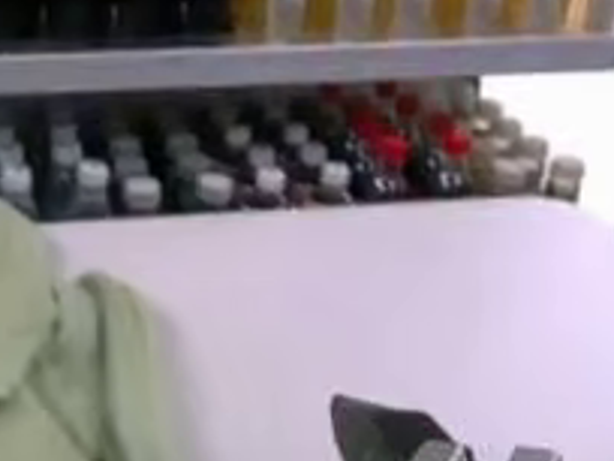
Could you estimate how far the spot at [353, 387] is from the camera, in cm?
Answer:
Around 36.9 centimeters.
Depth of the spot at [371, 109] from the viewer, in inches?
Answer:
Somewhere near 49.2 inches.
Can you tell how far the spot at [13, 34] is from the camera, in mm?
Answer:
Close to 955 millimeters.
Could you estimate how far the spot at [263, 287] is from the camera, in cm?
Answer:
Close to 42.9 centimeters.
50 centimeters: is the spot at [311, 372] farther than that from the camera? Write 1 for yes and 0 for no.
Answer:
0
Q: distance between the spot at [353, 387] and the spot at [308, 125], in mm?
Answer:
It comes to 913 millimeters.
